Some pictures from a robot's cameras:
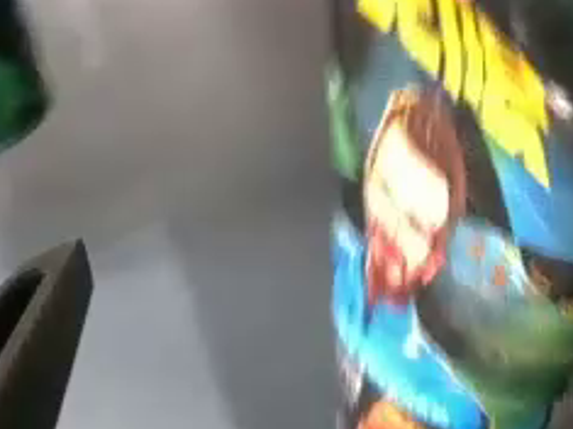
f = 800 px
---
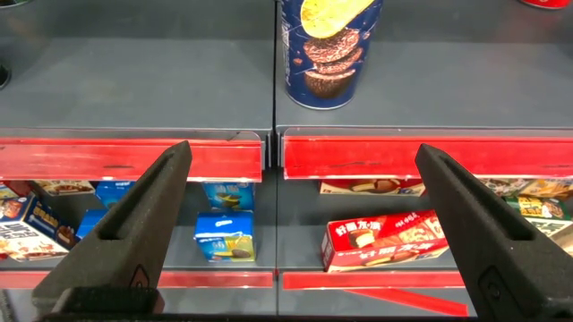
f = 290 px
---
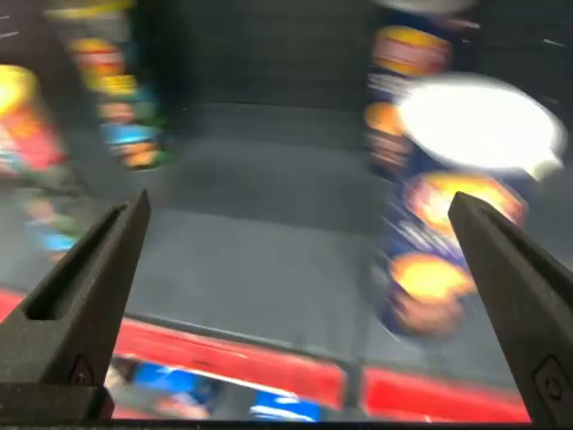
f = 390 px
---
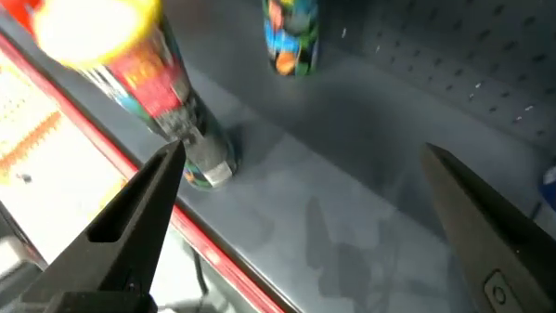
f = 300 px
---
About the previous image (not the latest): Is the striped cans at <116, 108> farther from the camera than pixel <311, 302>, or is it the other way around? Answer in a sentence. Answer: The striped cans at <116, 108> are further.
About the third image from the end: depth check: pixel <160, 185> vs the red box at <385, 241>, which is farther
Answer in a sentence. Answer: I'd go with the red box at <385, 241>.
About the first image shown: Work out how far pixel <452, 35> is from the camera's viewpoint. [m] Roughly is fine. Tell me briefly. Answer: Maybe 0.10 m.
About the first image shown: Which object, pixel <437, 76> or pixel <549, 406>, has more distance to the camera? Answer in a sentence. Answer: Pixel <549, 406> is further away.
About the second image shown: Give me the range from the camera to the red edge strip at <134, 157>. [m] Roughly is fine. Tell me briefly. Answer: Maybe 0.25 m.
